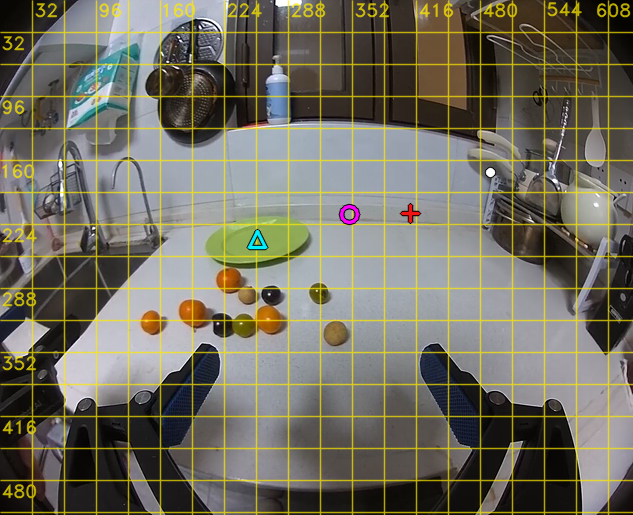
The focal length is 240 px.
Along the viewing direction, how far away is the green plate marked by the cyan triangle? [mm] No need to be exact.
510 millimeters
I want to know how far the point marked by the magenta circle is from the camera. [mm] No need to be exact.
596 millimeters
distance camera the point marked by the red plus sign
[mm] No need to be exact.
591 millimeters
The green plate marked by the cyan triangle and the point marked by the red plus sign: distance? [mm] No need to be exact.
385 millimeters
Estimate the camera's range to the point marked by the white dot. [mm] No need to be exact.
523 millimeters
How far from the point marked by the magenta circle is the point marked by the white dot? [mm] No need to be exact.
436 millimeters
